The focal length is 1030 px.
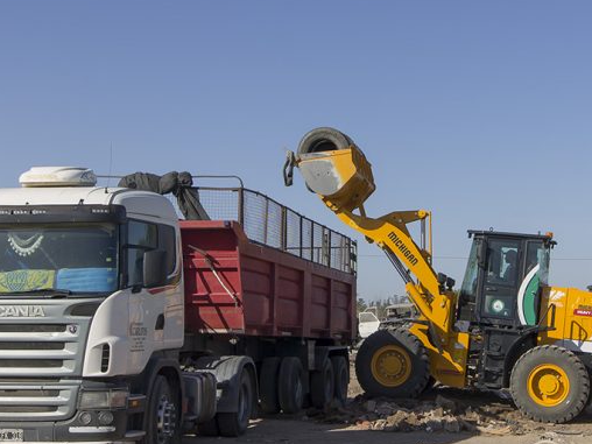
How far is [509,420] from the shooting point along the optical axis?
54.4ft

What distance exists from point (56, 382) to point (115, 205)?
1904 mm

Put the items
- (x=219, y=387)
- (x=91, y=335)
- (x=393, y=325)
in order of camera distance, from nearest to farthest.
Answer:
1. (x=91, y=335)
2. (x=219, y=387)
3. (x=393, y=325)

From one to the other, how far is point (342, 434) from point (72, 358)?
5.56 metres

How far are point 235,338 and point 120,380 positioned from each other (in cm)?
428

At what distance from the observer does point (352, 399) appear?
20.9 meters

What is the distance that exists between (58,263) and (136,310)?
0.95 metres

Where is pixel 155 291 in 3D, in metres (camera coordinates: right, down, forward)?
(-1.57, 0.78, 11.67)

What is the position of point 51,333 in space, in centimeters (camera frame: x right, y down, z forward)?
(-245, 113, 1058)

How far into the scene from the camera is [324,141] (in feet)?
56.6

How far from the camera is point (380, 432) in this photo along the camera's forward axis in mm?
15133

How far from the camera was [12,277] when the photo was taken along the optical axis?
35.5ft

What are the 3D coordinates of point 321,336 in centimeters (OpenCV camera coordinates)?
(47, 211, 1902)

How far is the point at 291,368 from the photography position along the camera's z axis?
17009mm

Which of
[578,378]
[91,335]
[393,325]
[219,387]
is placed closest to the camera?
[91,335]

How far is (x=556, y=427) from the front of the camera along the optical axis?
53.4 ft

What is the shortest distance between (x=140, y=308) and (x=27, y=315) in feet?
3.92

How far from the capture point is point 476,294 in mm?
17754

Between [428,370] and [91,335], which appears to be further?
[428,370]

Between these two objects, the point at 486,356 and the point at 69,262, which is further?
the point at 486,356

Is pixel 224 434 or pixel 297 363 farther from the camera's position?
pixel 297 363

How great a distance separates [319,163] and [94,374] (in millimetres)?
7517

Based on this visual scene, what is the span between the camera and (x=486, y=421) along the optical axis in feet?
53.0
